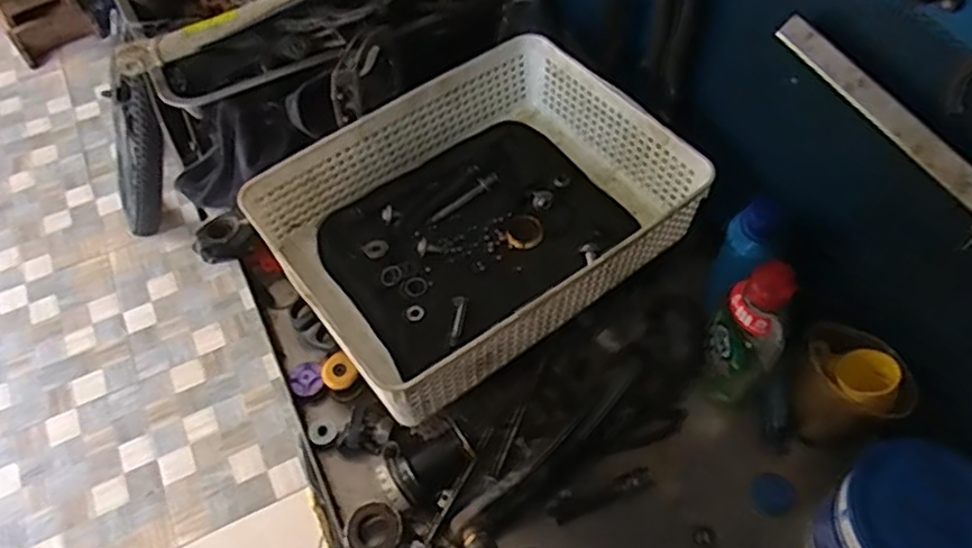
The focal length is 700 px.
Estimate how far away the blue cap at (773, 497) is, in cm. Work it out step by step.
Edge pixels: (750, 494), (796, 494)
Physical span ≈ 3.7 cm
Apparent span = 796 - 750 = 46 px
Distance from the camera = focal length × physical span / apparent span = 700 × 3.7 / 46 = 56.3 cm
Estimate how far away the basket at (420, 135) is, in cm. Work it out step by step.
Edge pixels: (321, 323), (636, 101)
Physical span ≈ 33.7 cm
Apparent span = √((636 - 321)² + (323 - 101)²) = 385 px
Distance from the camera = focal length × physical span / apparent span = 700 × 33.7 / 385 = 61.3 cm
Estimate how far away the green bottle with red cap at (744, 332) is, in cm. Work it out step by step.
Edge pixels: (764, 263), (734, 403)
Physical span ≈ 11.3 cm
Apparent span = √((764 - 734)² + (403 - 263)²) = 143 px
Distance from the camera = focal length × physical span / apparent span = 700 × 11.3 / 143 = 55.3 cm
